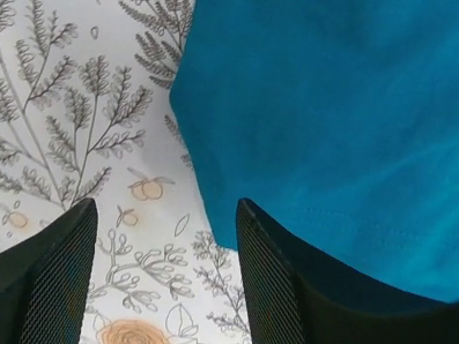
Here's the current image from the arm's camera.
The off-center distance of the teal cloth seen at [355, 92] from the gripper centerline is 6.4 cm right.
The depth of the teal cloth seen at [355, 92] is 15.3 cm.
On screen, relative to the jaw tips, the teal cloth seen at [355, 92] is higher.
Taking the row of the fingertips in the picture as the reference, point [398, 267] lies below it.
